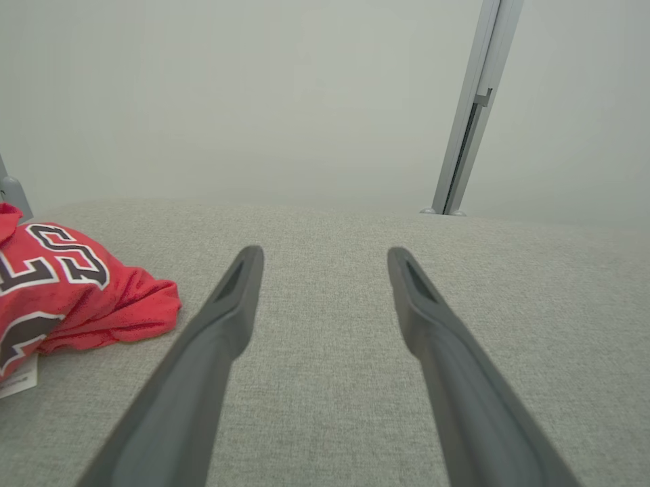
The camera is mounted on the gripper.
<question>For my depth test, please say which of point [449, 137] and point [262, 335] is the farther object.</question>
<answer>point [449, 137]</answer>
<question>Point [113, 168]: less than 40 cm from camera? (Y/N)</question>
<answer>N</answer>
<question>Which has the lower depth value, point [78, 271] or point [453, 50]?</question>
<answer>point [78, 271]</answer>
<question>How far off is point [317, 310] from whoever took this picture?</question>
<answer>25.6 cm</answer>
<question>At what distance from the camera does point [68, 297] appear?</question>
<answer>18.9 cm</answer>
